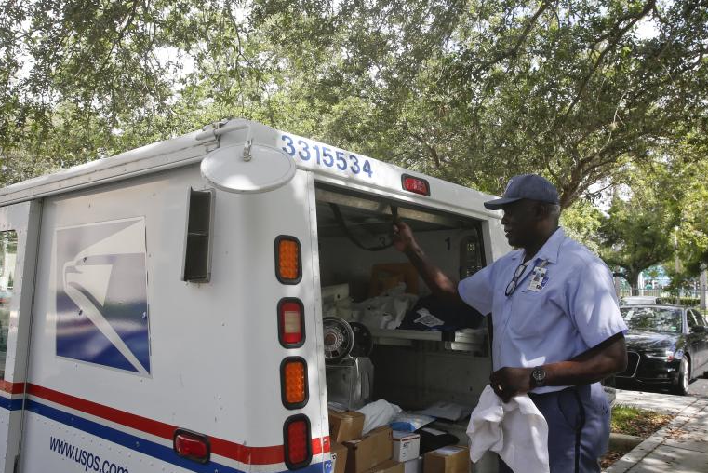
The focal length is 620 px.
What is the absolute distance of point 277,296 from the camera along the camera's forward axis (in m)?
2.22

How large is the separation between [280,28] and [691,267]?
26154mm

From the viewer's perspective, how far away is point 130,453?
8.47 feet

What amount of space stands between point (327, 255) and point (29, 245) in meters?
2.03

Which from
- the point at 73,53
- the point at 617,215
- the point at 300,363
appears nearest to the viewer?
the point at 300,363

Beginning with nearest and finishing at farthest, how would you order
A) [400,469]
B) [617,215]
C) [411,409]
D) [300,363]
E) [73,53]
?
[300,363] < [400,469] < [411,409] < [73,53] < [617,215]

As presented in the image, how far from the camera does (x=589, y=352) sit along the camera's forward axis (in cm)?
241

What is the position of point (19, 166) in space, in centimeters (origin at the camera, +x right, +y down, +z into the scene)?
(-919, -194, 1730)

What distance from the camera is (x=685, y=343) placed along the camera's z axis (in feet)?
35.4

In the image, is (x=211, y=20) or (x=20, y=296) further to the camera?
(x=211, y=20)

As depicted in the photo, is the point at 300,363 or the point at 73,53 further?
the point at 73,53

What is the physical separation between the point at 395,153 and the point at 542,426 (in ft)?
38.9

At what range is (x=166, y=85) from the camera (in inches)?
389

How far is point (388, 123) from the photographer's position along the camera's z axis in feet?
37.0

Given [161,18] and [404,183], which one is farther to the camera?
[161,18]

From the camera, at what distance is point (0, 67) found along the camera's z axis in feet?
24.9

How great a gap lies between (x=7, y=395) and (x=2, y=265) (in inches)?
30.8

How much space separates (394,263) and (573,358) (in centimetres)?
205

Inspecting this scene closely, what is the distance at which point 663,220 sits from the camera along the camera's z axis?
2607 cm

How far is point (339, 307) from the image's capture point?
4035 millimetres

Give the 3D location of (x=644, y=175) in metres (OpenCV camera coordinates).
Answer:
(7.44, -1.56, 15.50)

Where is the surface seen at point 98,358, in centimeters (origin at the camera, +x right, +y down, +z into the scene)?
(-115, 54, 283)

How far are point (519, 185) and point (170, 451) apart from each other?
1800mm
